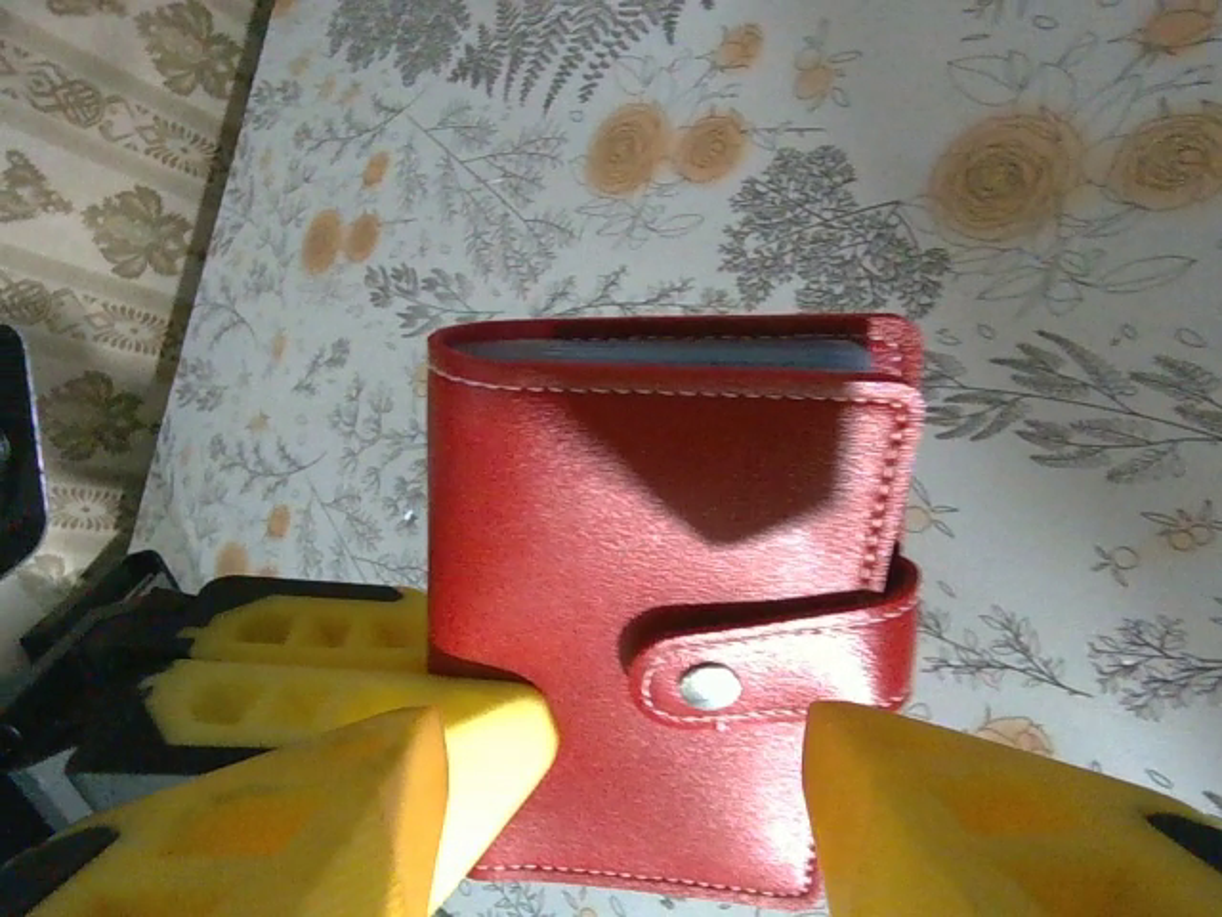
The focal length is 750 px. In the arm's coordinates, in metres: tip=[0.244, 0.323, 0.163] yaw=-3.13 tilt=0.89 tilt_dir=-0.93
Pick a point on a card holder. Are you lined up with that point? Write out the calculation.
Card holder: at (663, 535)
Spot straight below the gripper: (747, 718)
Error right in the image ≈ -0.003 m
Error up in the image ≈ 0.028 m
Image right, in the arm's axes = (cos(yaw), sin(yaw)) = (cos(-3.13), sin(-3.13)) = (-1.000, -0.012)
Image up, in the arm's axes = (-sin(yaw), cos(yaw)) = (0.012, -1.000)
Move = error right * image right + error up * image up = -0.003 * (-1.000, -0.012) + 0.028 * (0.012, -1.000) = (0.003, -0.028) m
Goal = tip + move = (0.244, 0.323) + (0.003, -0.028) = (0.247, 0.295) m
Length of the move = sqrt(0.003^2 + (-0.028)^2) = 0.028 m
Lined up (within 0.02 m)? 0.028 >= 0.02, so no
